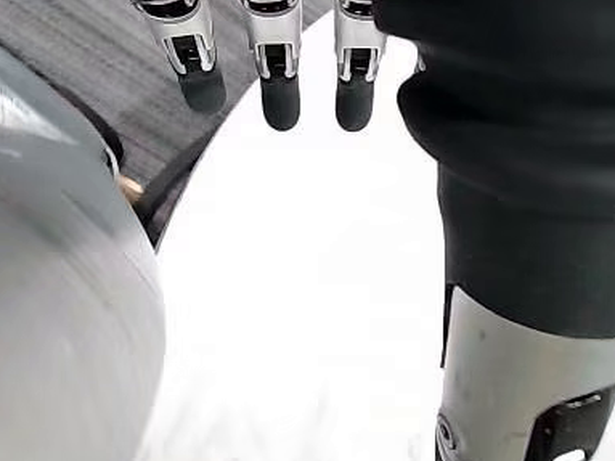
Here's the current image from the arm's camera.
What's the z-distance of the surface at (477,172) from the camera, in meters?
0.057 meters
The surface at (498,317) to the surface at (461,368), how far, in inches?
0.6 inches
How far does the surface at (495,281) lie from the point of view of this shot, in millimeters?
64 millimeters
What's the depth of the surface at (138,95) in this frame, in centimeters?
63.9 centimeters
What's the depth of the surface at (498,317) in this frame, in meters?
0.066 meters
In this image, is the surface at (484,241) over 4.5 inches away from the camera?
No
